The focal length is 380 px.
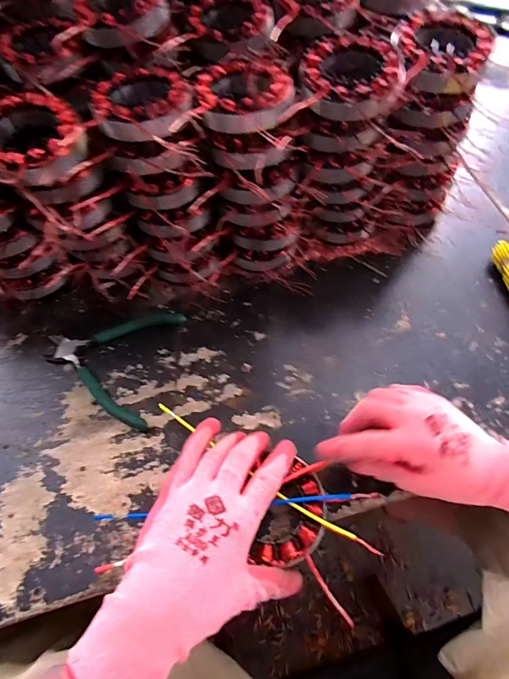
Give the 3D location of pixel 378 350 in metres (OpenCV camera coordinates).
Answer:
(0.134, 0.012, 0.413)

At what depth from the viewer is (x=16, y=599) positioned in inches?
12.04

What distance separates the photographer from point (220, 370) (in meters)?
0.407

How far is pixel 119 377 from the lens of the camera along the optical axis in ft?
1.326

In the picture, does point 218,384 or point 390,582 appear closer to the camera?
point 218,384

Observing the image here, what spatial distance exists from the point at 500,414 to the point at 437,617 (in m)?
0.608

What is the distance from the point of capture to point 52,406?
1.293ft

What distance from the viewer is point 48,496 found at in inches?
13.63

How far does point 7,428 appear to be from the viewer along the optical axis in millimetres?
381

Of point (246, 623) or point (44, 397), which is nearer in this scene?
point (44, 397)

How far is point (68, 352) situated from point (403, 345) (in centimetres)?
36.1

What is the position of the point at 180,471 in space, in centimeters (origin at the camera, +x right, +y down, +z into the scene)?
(-5.5, 9.9, 28.6)

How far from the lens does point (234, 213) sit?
39.6cm

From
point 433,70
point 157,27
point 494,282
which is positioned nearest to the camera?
point 433,70

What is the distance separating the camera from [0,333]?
44.0 centimetres

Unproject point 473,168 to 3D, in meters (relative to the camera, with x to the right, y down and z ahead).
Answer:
(0.308, -0.240, 0.540)

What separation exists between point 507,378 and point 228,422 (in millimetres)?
287

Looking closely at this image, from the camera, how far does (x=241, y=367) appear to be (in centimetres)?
40.8

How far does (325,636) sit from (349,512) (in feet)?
1.936

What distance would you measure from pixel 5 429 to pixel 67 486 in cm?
9.3

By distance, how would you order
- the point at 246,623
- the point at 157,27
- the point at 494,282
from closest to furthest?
the point at 157,27 < the point at 494,282 < the point at 246,623

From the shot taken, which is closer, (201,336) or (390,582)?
(201,336)

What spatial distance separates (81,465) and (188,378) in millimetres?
129
